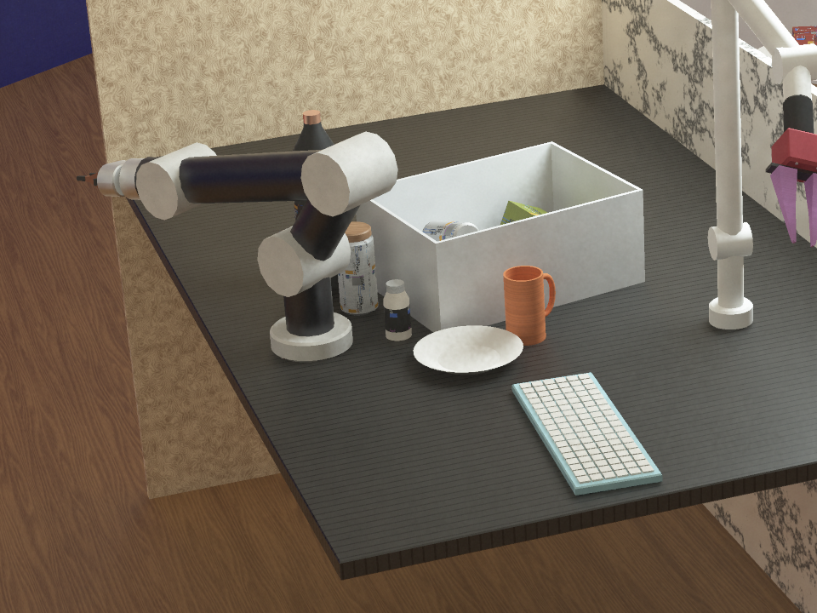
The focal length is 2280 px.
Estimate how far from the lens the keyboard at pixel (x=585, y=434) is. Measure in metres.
3.39

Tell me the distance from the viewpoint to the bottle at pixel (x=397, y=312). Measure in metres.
3.76

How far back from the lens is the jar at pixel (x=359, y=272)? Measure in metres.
3.85

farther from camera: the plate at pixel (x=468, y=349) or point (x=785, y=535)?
point (x=785, y=535)

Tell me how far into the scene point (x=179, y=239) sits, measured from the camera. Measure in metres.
4.26

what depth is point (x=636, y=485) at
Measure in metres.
3.27

